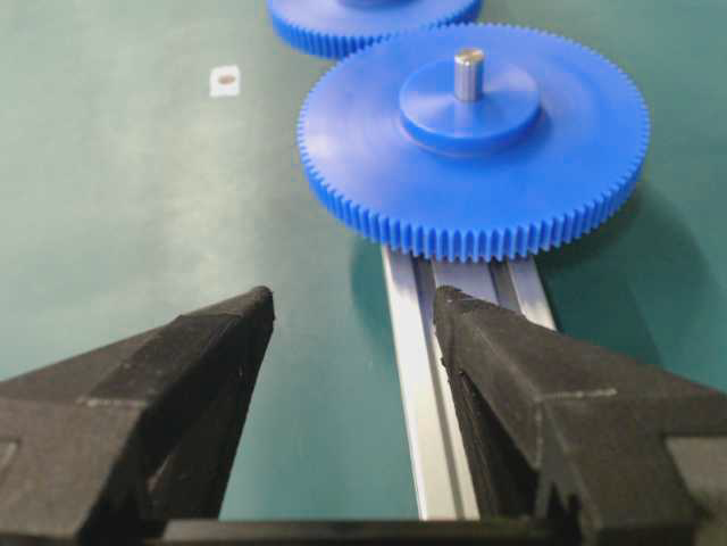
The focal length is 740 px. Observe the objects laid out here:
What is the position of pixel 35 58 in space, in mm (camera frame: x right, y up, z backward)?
(-220, 153, -502)

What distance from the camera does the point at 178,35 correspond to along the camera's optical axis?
0.50 meters

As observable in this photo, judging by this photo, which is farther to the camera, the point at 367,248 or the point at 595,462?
the point at 367,248

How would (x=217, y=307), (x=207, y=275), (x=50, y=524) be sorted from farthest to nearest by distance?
(x=207, y=275), (x=217, y=307), (x=50, y=524)

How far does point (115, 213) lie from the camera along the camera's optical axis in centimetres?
38.5

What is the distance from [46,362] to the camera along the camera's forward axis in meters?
0.32

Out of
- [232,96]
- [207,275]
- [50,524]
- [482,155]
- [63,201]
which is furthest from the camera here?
[232,96]

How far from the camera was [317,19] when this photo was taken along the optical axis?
0.39 metres

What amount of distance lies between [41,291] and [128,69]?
0.630ft

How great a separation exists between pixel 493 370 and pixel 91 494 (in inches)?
2.40

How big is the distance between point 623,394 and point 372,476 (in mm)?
193

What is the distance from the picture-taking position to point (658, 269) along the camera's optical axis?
32.7cm

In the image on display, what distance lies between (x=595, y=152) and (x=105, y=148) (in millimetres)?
274

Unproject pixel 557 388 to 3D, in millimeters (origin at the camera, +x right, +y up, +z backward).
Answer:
(25, -13, -92)

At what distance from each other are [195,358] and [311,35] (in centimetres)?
31.5

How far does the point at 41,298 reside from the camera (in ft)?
1.14

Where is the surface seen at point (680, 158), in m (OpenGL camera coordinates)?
(0.164, 0.064, -0.375)

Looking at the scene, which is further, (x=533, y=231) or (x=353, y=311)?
(x=353, y=311)

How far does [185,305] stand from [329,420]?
0.307ft

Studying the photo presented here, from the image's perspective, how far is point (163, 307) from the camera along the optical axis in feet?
1.11

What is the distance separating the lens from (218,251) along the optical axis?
359 millimetres

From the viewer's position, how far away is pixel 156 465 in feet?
0.30

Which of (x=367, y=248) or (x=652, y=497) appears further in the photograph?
(x=367, y=248)
